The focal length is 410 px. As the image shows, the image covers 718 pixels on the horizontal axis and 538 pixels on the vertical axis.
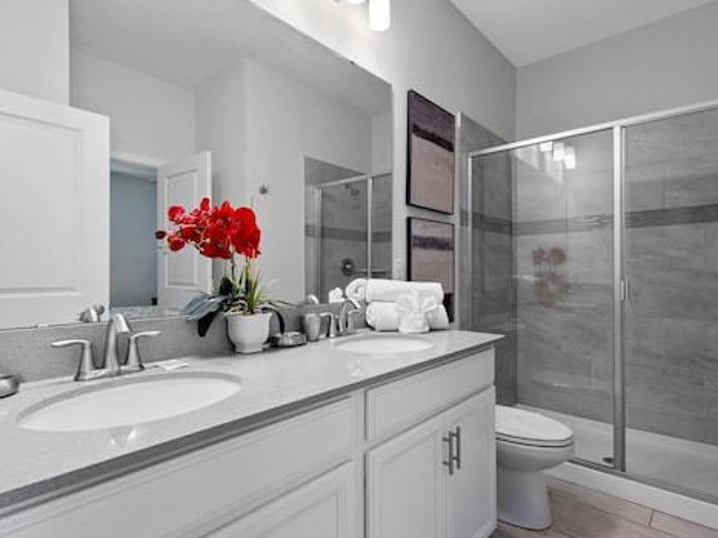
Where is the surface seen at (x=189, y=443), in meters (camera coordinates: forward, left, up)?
(0.64, 0.27, -0.27)

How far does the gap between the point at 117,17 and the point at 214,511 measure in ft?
3.85

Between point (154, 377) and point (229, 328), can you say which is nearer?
point (154, 377)

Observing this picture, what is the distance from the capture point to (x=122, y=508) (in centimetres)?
56

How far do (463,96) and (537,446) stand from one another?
2.04 m

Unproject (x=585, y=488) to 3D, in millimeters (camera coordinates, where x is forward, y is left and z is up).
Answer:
(2153, -1165, -1134)

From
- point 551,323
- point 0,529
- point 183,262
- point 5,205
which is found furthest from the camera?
point 551,323

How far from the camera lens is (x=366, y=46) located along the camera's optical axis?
1.87 metres

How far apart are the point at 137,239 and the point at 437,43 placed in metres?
2.05

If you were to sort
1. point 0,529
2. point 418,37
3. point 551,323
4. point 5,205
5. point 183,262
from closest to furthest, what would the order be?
1. point 0,529
2. point 5,205
3. point 183,262
4. point 418,37
5. point 551,323

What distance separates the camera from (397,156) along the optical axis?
6.66 ft

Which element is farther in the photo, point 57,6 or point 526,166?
point 526,166

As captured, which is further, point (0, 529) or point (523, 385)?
point (523, 385)

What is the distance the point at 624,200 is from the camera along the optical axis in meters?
2.28

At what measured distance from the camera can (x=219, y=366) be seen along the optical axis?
107 centimetres

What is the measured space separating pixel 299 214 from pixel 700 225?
226 centimetres

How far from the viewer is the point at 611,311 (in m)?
2.39

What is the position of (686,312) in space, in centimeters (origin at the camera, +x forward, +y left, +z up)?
(234, -182, -24)

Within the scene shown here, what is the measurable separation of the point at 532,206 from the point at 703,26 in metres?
1.41

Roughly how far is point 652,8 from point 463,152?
1.41m

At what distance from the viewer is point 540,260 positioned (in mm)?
2724

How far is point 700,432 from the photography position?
2.35 metres

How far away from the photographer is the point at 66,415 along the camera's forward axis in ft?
2.65
